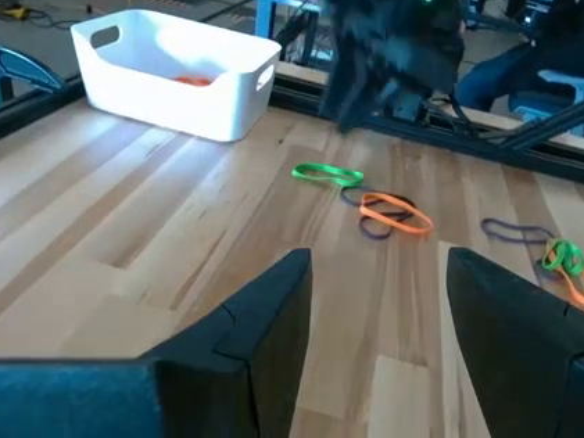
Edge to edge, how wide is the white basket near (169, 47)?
About 20.0cm across.
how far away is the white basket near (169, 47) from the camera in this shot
56.9cm.
